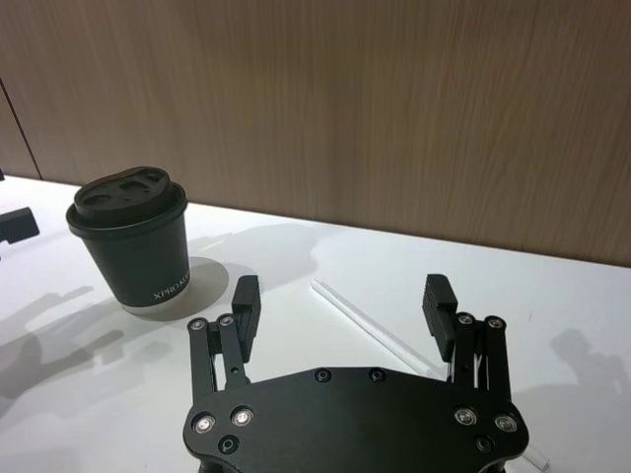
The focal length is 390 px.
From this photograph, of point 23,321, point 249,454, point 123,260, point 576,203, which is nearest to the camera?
point 249,454

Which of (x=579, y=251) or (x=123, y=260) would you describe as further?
(x=579, y=251)

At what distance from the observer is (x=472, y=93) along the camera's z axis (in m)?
0.346

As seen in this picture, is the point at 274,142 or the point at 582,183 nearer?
the point at 582,183

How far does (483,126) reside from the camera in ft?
1.168

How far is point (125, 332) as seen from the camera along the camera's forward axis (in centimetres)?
31.5

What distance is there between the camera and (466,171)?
381mm

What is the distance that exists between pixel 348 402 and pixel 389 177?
0.326 meters

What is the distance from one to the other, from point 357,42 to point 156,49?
228mm

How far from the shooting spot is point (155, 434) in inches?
9.57

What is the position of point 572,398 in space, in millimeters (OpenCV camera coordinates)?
(178, 114, 268)

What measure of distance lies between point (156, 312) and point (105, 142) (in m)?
0.303

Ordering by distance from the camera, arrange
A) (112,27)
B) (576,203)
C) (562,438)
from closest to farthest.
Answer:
(562,438) → (576,203) → (112,27)

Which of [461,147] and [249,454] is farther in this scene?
[461,147]

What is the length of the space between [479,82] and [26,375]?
433mm

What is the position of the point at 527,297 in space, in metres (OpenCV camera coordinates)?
(0.192, 0.056, 0.351)

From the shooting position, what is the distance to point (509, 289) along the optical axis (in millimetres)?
360

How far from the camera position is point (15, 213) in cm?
24.9

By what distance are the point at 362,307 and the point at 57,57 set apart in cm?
47.5

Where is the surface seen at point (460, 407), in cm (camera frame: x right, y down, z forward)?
(4.0, 4.8, 10.8)

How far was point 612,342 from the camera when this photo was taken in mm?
306

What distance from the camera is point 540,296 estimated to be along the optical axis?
1.154 ft

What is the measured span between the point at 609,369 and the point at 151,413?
0.331 metres
